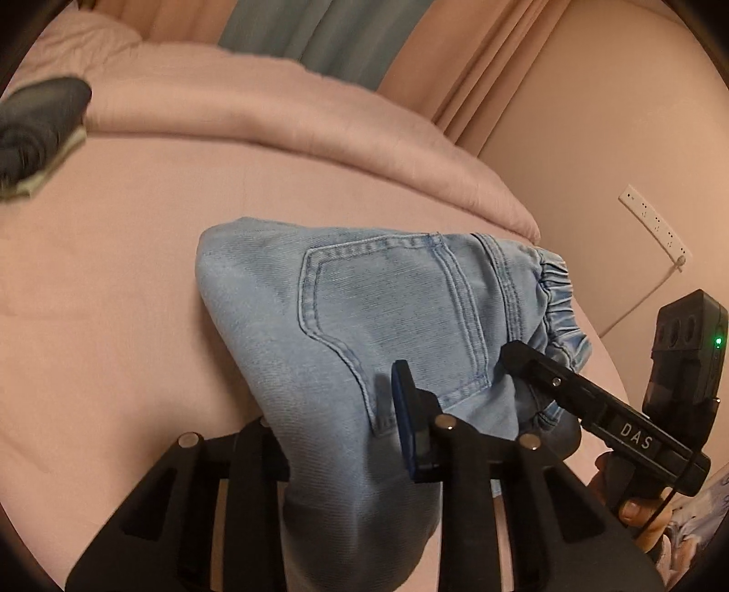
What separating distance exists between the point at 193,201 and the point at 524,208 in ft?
2.838

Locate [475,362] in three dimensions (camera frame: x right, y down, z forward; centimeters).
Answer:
(6.0, 3.4, 14.5)

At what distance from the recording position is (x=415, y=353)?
13.4 centimetres

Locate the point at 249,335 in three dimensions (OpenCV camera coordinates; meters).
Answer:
(-0.045, 0.013, 0.101)

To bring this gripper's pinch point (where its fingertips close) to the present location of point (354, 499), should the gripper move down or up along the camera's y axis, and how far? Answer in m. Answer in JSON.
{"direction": "down", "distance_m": 0.034}

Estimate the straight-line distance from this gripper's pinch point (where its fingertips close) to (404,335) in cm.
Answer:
2.6

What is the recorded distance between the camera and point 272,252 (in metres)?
0.128

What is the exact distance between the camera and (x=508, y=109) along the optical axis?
1153 millimetres

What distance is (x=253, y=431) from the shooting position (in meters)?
0.074

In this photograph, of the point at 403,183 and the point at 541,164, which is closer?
the point at 403,183

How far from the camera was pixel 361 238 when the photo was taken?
0.470 feet

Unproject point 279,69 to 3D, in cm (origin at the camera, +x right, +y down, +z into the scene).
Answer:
(-28.7, -76.4, 66.1)

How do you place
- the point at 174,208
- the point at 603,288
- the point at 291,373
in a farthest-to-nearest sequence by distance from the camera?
the point at 603,288
the point at 174,208
the point at 291,373

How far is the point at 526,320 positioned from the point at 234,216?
0.910 ft

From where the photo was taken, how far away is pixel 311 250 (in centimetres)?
13.4

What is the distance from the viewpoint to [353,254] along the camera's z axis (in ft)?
0.458

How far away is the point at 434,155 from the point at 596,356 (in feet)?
1.955

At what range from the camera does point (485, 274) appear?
161mm

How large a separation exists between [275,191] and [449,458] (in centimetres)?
34.2

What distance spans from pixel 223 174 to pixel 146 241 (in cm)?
15.9

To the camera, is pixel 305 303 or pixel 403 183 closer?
pixel 305 303

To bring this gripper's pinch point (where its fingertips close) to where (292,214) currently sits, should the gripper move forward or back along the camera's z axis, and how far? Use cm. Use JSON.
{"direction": "forward", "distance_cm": 17.5}

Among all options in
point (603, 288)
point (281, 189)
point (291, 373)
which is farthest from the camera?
point (603, 288)

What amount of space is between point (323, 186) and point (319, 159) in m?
0.109

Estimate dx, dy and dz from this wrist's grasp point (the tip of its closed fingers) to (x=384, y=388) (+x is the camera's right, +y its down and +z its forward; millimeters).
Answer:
(8, 2, -15)

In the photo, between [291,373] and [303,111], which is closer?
[291,373]

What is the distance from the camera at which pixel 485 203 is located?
2.080 feet
